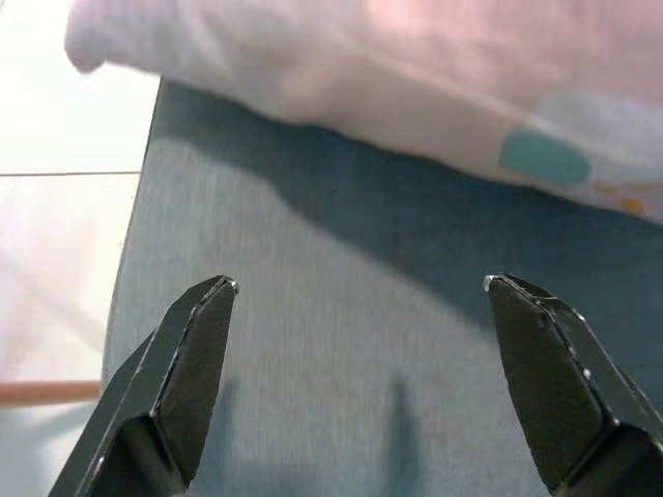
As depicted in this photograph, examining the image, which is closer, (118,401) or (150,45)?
(118,401)

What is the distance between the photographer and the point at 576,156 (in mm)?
161

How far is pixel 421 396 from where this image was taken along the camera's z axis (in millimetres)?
206

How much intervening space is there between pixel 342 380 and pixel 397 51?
0.15 m

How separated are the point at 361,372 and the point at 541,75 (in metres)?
0.15

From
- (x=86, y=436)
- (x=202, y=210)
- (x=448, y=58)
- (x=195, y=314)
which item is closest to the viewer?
(x=86, y=436)

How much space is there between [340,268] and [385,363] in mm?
55

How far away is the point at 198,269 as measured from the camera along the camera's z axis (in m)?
0.24

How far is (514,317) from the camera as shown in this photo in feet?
0.32

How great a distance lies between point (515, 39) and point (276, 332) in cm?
16.6

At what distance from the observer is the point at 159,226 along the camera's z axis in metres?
0.25

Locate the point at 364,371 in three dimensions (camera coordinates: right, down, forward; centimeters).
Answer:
(1.5, 6.1, 21.0)

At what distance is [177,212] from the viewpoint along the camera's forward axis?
25.0cm

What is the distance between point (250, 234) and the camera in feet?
0.80

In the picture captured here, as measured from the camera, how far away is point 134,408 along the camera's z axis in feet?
0.22

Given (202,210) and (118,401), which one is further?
(202,210)

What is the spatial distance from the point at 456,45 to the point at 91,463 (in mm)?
159

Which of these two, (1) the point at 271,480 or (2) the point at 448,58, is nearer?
(2) the point at 448,58

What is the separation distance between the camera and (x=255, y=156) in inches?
10.03

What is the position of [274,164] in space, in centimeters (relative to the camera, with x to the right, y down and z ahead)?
(-3.6, -5.0, 25.3)

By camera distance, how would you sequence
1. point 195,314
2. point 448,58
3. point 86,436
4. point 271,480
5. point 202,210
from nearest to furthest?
point 86,436, point 195,314, point 448,58, point 271,480, point 202,210

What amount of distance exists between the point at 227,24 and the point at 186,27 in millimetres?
26

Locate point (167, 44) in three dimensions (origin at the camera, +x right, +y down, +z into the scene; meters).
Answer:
(-0.082, -0.101, 0.208)
